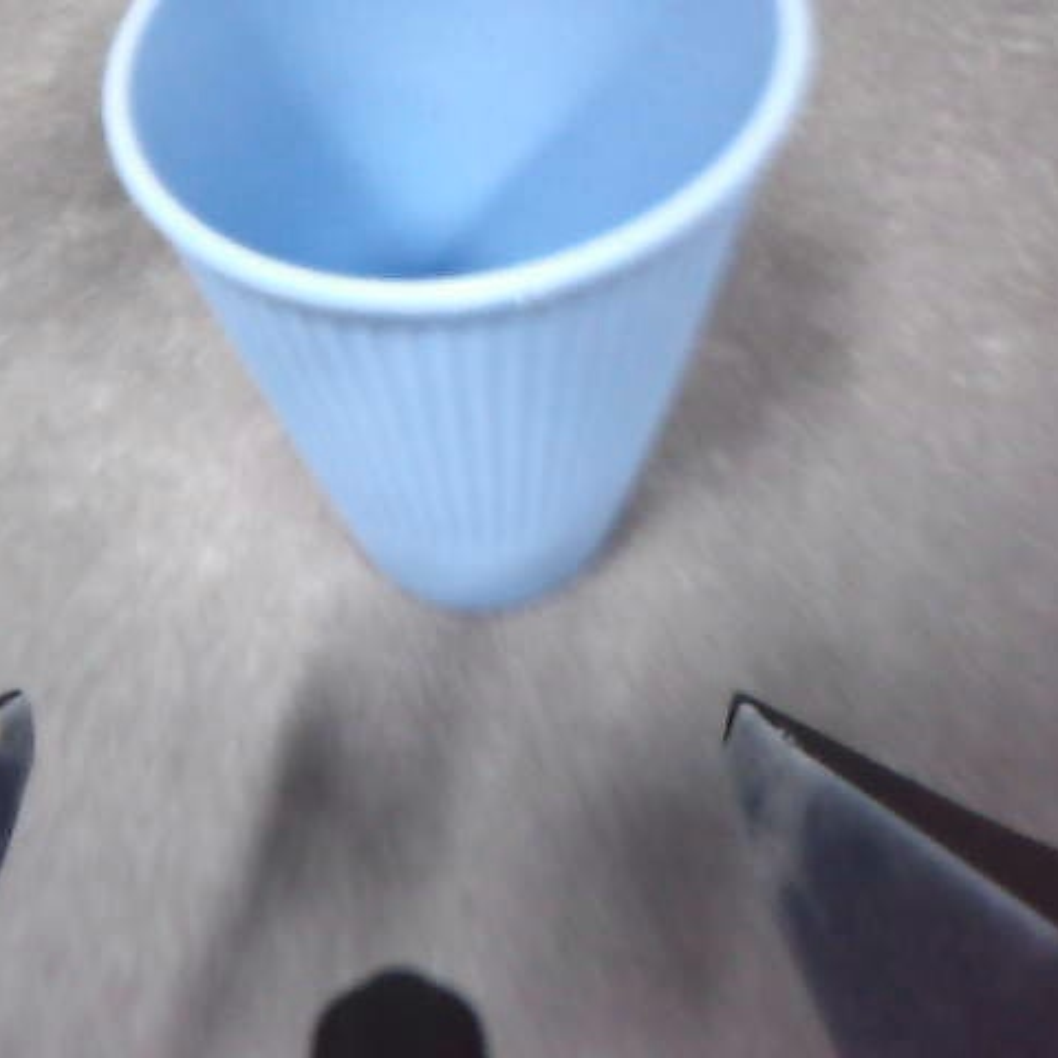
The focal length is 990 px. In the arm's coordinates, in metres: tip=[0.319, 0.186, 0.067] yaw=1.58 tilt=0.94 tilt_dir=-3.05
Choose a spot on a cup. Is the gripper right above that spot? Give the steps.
Cup: at (466, 289)
Going straight down, the gripper lands at: (410, 822)
Gap right in the picture: about 0.014 m
Gap up in the picture: about 0.023 m
Picture right, in the arm's axes = (cos(yaw), sin(yaw)) = (cos(1.58), sin(1.58)) = (-0.009, 1.000)
Picture up, in the arm's axes = (-sin(yaw), cos(yaw)) = (-1.000, -0.009)
Move = gap right * picture right + gap up * picture up = 0.014 * (-0.009, 1.000) + 0.023 * (-1.000, -0.009) = (-0.023, 0.014) m
New position = tip + move = (0.319, 0.186) + (-0.023, 0.014) = (0.296, 0.200) m
Length of the move = sqrt((-0.023)^2 + 0.014^2) = 0.027 m
Lined up (within 0.02 m)? 0.027 >= 0.02, so no
